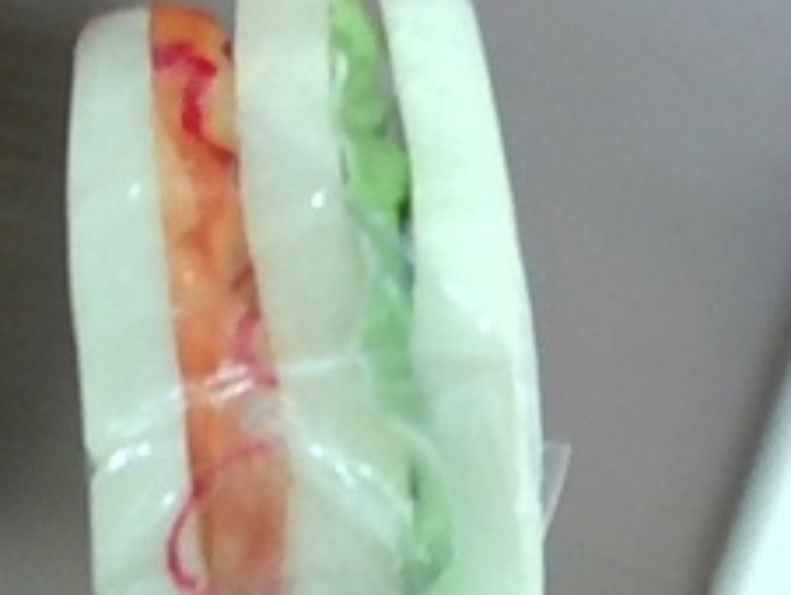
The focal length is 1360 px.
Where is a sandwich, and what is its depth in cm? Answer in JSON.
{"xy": [306, 446], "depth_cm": 10.9}
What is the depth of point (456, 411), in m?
0.11
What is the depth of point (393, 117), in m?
0.12
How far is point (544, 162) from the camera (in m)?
0.38
